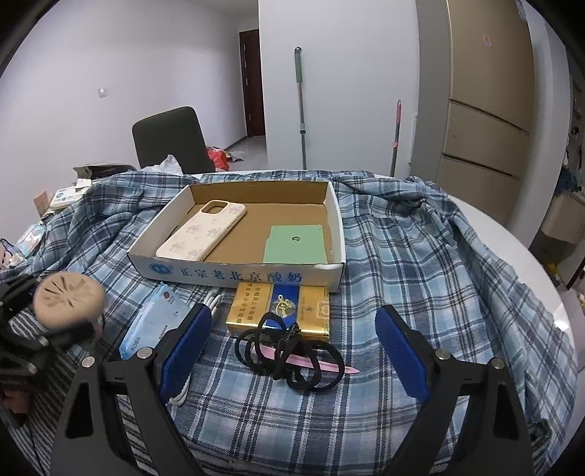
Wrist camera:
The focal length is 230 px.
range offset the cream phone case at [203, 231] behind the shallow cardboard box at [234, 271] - 85 millimetres.
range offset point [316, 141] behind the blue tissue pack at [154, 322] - 1146 millimetres.
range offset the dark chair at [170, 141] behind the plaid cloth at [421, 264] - 663 millimetres.
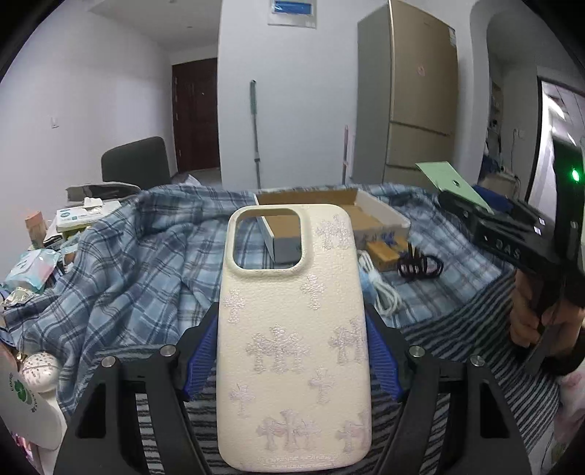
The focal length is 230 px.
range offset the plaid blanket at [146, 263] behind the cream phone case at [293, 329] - 189 millimetres.
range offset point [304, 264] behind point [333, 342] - 22 millimetres.
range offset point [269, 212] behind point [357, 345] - 43 millimetres.
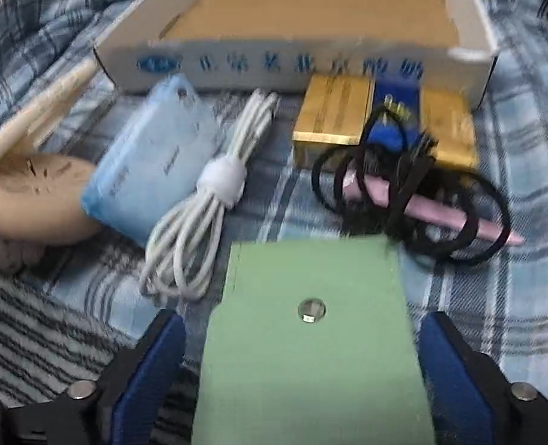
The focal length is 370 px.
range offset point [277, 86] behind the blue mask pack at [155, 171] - 47 millimetres.
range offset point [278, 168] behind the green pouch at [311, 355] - 70 millimetres.
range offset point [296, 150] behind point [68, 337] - 37 millimetres.
